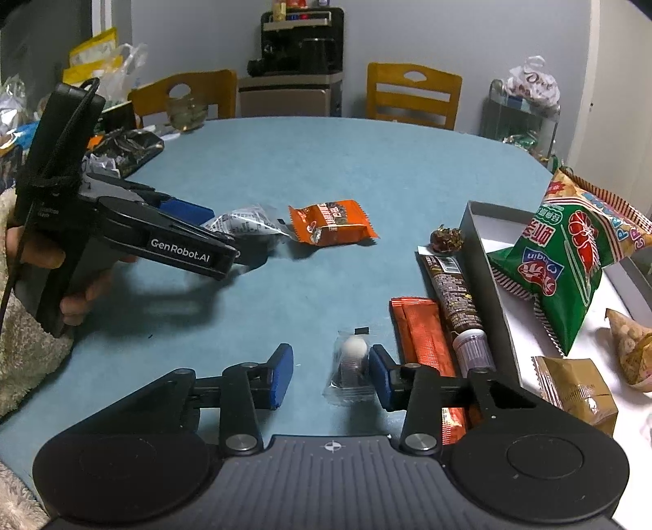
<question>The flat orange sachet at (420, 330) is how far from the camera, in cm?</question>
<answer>Looks like 17.7 cm.</answer>
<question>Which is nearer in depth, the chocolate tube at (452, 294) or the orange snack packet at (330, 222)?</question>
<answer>The closer one is the chocolate tube.</answer>
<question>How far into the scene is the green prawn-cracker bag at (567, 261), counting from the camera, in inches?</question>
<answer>6.0 in, roughly.</answer>
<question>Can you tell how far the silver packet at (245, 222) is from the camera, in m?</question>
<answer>Looks like 0.224 m.</answer>
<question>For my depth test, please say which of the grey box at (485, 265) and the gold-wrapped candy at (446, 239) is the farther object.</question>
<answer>My answer is the gold-wrapped candy.</answer>
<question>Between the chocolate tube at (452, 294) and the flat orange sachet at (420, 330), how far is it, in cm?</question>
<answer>Best guess: 3.7 cm.</answer>
